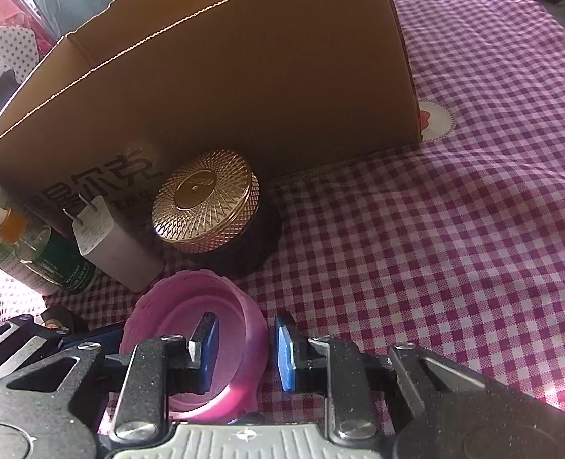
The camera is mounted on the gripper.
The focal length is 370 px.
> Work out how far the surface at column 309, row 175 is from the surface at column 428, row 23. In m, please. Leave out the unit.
0.17
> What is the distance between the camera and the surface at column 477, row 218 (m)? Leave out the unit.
0.15
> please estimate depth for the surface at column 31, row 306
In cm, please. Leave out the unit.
25
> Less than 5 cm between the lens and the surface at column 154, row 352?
No
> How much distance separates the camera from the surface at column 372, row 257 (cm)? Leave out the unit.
17
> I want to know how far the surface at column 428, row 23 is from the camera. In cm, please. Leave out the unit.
25
